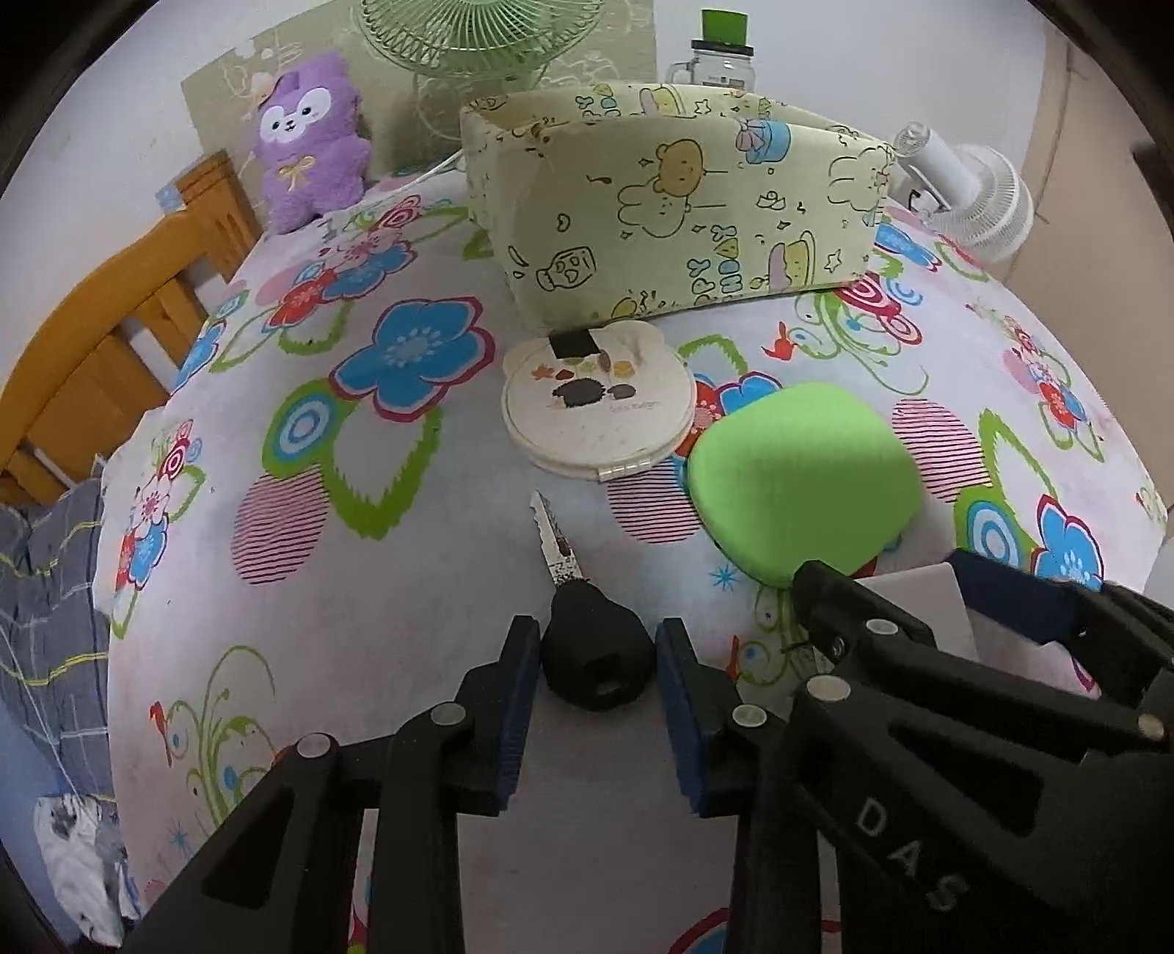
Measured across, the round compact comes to 7.2cm.
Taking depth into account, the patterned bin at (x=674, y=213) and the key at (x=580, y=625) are 15.4cm apart.
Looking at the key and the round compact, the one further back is the round compact.
